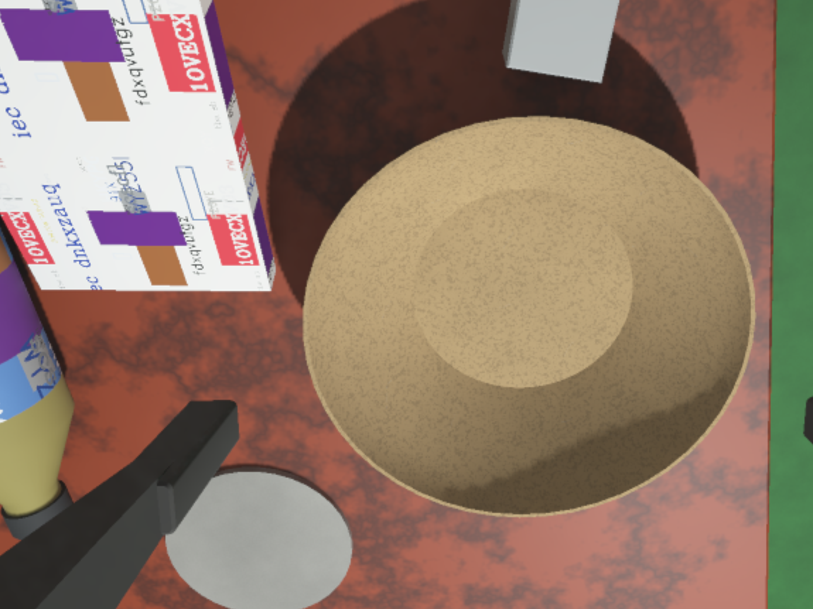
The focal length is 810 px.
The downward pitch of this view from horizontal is 63 degrees.
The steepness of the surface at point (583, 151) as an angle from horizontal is 47 degrees.
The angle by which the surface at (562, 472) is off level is 50 degrees.
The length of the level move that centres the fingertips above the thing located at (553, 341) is 0.081m.
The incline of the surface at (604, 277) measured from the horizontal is 0 degrees.
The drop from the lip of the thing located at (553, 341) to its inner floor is 0.047m.
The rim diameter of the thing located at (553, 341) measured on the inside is 0.192m.
